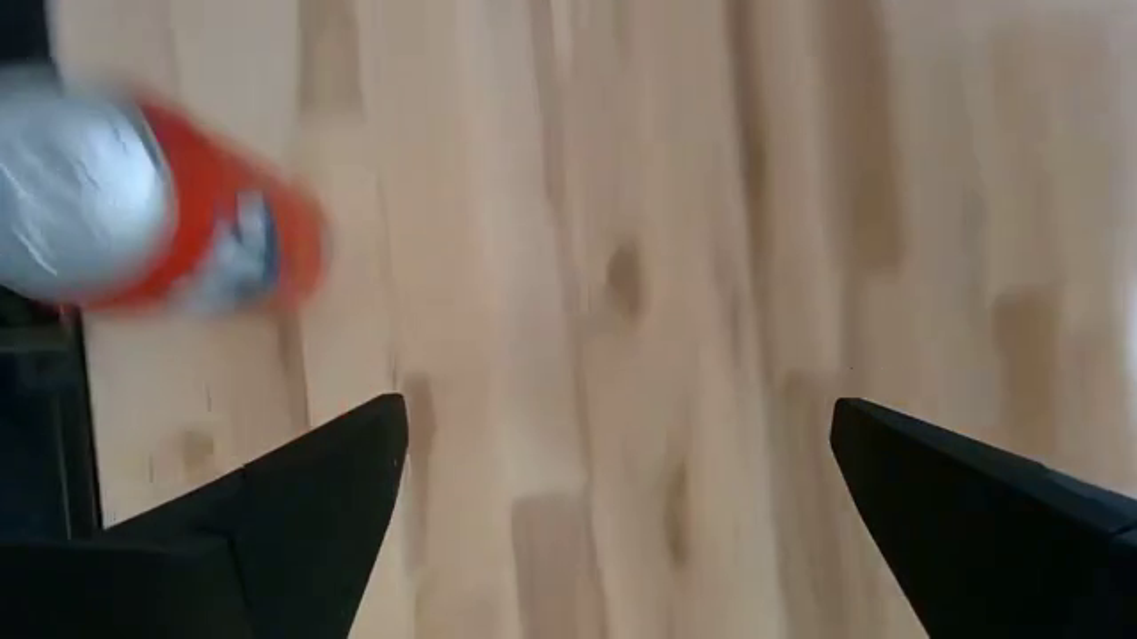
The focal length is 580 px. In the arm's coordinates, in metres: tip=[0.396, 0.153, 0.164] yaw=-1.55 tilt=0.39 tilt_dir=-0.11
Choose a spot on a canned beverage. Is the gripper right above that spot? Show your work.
Canned beverage: at (148, 219)
Spot straight below the gripper: (581, 366)
Offset right in the image ≈ -0.123 m
Offset up in the image ≈ 0.047 m
Image right, in the arm's axes = (cos(yaw), sin(yaw)) = (cos(-1.55), sin(-1.55)) = (0.021, -1.000)
Image up, in the arm's axes = (-sin(yaw), cos(yaw)) = (1.000, 0.021)
Move = offset right × image right + offset up × image up = -0.123 × (0.021, -1.000) + 0.047 × (1.000, 0.021) = (0.044, 0.124) m
Goal = tip + move = (0.396, 0.153) + (0.044, 0.124) = (0.440, 0.277) m
Length of the move = √(0.044² + 0.124²) = 0.132 m
Lined up (within 0.02 m)? 0.132 ≥ 0.02, so no
